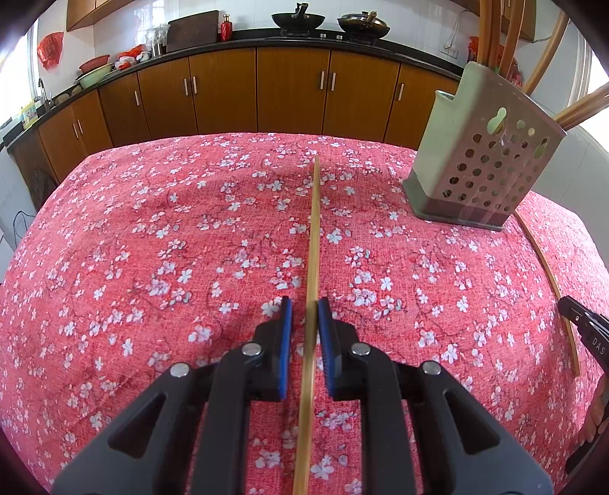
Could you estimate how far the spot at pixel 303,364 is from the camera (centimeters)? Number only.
11.1

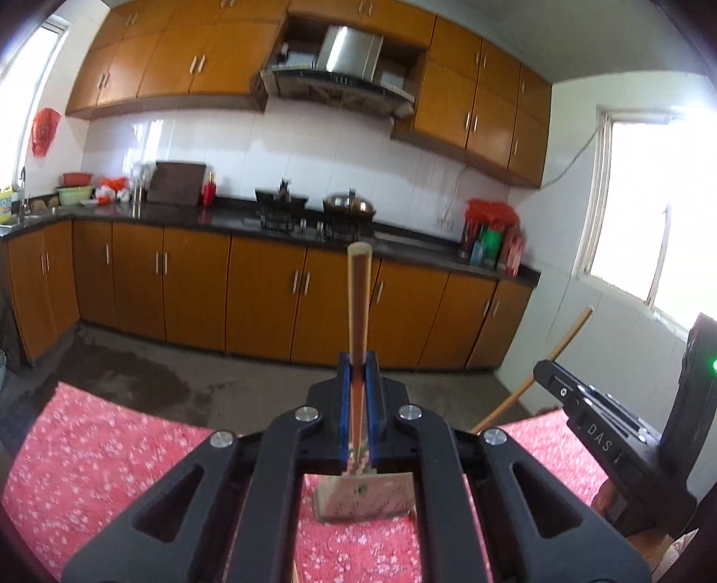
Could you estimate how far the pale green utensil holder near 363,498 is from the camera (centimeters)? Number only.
23.5

